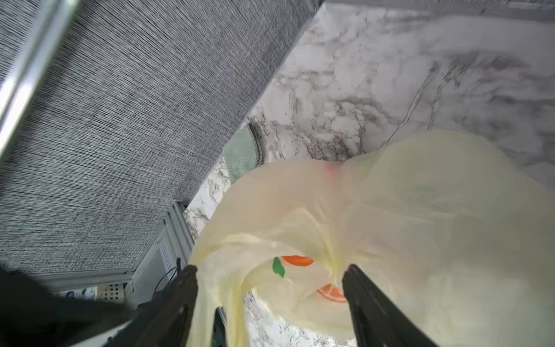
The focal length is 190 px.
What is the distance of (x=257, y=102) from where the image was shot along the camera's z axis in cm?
57.0

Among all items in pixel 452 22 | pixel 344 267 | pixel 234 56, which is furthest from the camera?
pixel 234 56

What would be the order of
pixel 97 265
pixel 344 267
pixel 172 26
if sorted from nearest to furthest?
pixel 344 267 < pixel 172 26 < pixel 97 265

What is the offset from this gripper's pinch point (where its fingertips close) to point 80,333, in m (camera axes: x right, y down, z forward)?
(-0.103, 0.032, 0.010)

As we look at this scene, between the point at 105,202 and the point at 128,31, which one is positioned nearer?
the point at 128,31

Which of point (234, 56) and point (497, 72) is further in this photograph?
point (234, 56)

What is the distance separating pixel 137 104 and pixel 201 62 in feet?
0.58

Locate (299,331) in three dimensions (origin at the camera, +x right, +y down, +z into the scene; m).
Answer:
(0.050, 0.265, 0.339)

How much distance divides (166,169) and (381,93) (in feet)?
1.89

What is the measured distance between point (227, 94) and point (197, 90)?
0.09 m

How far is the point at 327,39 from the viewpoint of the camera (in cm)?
49.5

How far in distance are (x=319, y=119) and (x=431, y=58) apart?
0.22 metres

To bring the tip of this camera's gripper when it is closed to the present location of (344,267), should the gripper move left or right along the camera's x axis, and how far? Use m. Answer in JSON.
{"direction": "right", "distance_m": 0.067}

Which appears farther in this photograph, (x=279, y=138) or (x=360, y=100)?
(x=279, y=138)

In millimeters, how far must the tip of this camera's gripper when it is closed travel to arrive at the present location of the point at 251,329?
390

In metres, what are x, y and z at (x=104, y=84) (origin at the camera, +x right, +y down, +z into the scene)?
(-0.348, -0.163, 0.406)

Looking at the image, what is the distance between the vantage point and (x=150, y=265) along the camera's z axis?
2.151 feet

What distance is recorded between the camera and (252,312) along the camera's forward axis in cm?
39.8

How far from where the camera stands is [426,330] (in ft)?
0.51

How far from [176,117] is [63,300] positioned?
1.546 ft

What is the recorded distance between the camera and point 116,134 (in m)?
0.46

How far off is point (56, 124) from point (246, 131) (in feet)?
1.30

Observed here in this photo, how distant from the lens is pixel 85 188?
1.583ft

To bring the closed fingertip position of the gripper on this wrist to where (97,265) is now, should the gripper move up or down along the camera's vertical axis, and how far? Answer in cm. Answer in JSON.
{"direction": "down", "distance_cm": 23.2}

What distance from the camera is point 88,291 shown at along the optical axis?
60.5 centimetres

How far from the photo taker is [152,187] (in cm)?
57.9

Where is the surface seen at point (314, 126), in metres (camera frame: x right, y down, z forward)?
(0.100, -0.091, 0.446)
